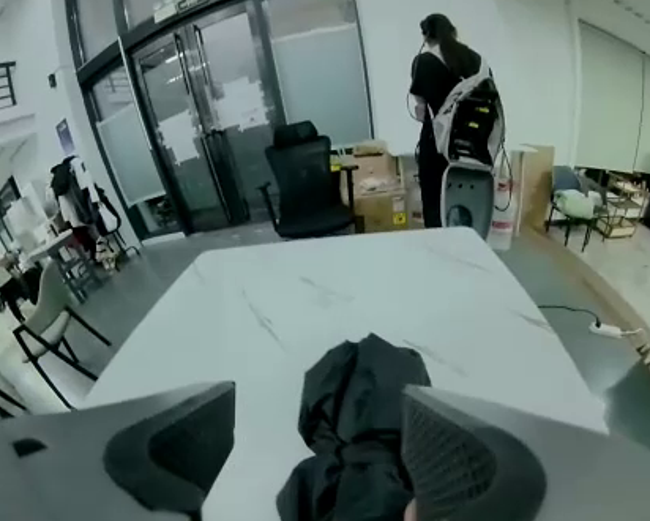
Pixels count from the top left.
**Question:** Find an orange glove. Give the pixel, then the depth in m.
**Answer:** I don't see an orange glove.

**Question:** Does this frame include the tabletop?
**Answer:** Yes

**Question:** How far away does the spot at pixel (158, 294) sit from the point where this was shot (m)?
**Answer:** It's about 1.97 m away.

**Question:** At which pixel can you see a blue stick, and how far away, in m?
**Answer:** I can't see the blue stick here.

